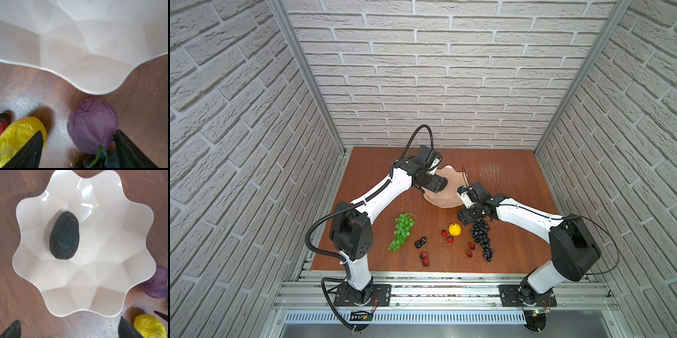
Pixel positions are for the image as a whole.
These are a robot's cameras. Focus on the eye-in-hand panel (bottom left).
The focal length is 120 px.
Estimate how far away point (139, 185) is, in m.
0.290
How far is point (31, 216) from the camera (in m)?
0.225
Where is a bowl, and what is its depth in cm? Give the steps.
Pixel: (115, 248)
Edges: (80, 310), (89, 178)
Span in the image = √((89 - 80)² + (310 - 178)²) = 132 px
Real span ≈ 25.1 cm
Depth = focal length · real span / span in the image = 120 · 25.1 / 132 = 22.8 cm
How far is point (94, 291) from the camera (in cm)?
23.4
